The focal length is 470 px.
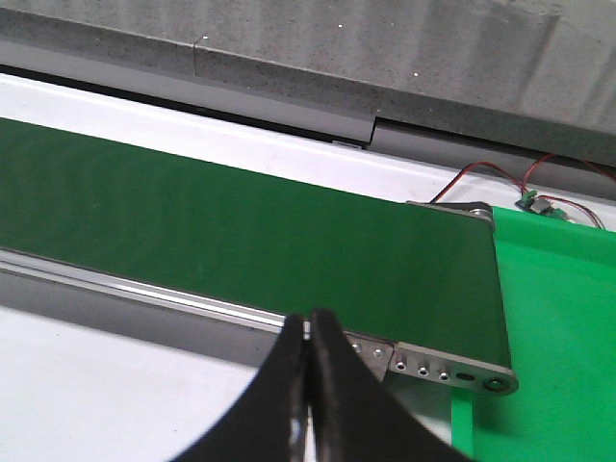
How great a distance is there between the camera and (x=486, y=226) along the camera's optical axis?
1.303 feet

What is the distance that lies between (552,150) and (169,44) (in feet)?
1.433

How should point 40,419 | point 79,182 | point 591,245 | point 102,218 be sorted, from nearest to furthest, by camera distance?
point 40,419 < point 102,218 < point 79,182 < point 591,245

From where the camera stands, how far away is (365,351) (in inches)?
12.17

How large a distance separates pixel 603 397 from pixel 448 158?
11.62 inches

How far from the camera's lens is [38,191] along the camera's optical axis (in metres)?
0.369

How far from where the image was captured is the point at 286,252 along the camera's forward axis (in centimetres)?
35.4

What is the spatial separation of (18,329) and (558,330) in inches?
17.01

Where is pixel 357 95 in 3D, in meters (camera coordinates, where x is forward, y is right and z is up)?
(0.522, 0.051, 0.138)

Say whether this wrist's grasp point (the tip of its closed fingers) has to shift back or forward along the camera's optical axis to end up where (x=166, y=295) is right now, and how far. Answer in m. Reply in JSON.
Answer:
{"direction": "forward", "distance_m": 0.202}

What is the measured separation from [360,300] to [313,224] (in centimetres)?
8.0

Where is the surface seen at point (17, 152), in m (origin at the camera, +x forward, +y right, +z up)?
(0.401, -0.248, 0.058)

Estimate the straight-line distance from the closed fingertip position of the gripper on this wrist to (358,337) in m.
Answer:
0.197

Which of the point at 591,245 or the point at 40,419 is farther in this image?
the point at 591,245

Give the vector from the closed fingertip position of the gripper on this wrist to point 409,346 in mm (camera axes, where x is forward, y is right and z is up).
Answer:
(186, 62, -49)

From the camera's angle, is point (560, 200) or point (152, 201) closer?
point (152, 201)

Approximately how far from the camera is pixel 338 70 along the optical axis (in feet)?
1.723

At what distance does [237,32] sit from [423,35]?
24.5 cm

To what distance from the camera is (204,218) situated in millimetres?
370

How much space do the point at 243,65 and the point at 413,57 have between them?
20.4 centimetres

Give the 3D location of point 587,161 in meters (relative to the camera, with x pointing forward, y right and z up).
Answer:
(0.522, 0.303, 0.066)

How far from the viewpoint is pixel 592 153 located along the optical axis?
0.504 meters

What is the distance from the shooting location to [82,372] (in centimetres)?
33.7

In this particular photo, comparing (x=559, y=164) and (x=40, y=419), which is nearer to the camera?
(x=40, y=419)

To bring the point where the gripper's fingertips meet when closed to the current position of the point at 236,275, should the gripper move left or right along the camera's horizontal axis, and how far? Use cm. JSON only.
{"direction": "left", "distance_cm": 5.4}

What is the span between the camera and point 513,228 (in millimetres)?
467

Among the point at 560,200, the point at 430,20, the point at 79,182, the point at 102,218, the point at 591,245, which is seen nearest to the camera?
the point at 102,218
